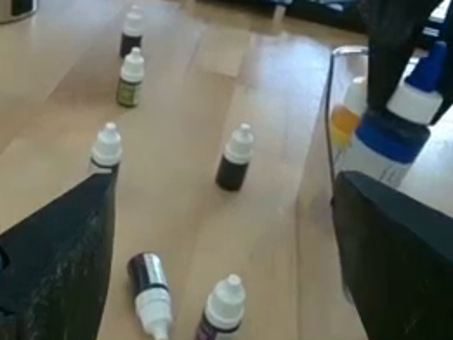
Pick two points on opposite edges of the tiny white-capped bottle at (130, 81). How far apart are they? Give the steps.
True span ≈ 4.8 cm
Opposite edges: (126, 107), (136, 48)
Span in pixels = √((136 − 126)² + (107 − 48)²) = 60 px
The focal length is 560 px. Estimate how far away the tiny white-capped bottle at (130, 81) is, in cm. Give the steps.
Depth = focal length × true span ÷ span in pixels = 560 × 4.8 ÷ 60 = 44.8 cm
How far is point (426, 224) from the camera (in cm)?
7.9
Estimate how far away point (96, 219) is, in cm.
8.7
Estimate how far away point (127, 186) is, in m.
0.375
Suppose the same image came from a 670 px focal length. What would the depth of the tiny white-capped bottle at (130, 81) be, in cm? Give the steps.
Depth = focal length × true span ÷ span in pixels = 670 × 4.8 ÷ 60 = 53.6 cm
